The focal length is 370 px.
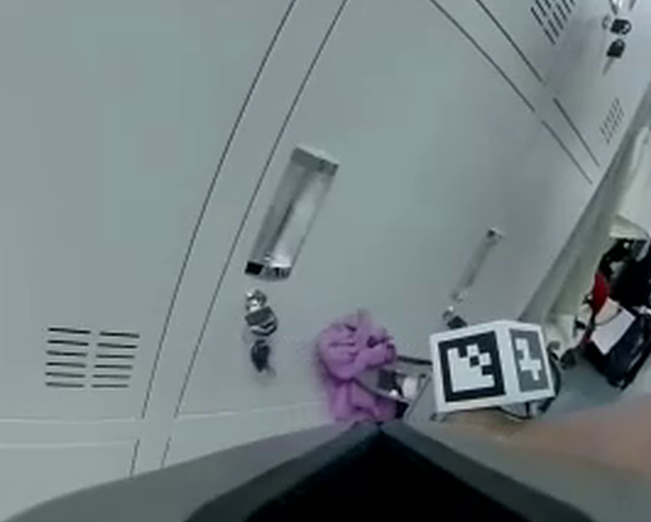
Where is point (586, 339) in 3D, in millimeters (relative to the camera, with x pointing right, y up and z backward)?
(1237, -396, -1499)

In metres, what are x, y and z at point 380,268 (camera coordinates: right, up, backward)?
(0.055, -0.008, -0.366)

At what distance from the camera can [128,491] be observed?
7.2 centimetres

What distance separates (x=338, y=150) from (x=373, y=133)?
0.107ft

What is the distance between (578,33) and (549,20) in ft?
0.24

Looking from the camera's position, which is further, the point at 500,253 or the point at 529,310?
the point at 529,310

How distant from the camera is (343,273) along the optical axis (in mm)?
345

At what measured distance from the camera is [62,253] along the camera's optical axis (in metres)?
0.21

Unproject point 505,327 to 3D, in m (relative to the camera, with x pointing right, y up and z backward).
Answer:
(0.138, -0.053, -0.263)

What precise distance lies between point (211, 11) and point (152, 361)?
0.26m

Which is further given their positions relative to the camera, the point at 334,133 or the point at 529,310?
the point at 529,310

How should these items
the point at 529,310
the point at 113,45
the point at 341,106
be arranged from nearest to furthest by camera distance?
the point at 113,45 < the point at 341,106 < the point at 529,310

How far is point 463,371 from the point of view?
0.896 feet

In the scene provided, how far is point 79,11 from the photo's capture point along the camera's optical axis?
0.496 ft

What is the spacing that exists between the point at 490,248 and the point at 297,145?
321mm

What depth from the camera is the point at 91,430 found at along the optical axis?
292 millimetres

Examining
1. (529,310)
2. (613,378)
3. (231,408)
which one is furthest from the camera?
(613,378)

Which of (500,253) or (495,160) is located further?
(500,253)

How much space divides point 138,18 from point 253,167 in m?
0.12

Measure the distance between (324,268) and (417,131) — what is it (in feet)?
0.48

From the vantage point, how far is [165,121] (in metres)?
0.20

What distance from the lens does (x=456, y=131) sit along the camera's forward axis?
31.9 centimetres

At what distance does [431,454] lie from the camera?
0.09 m
